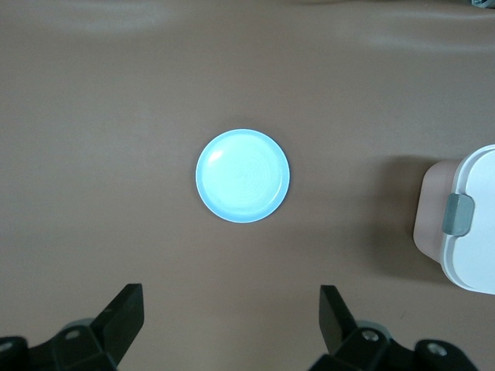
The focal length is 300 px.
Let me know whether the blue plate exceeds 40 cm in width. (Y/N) N
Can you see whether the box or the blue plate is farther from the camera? the blue plate
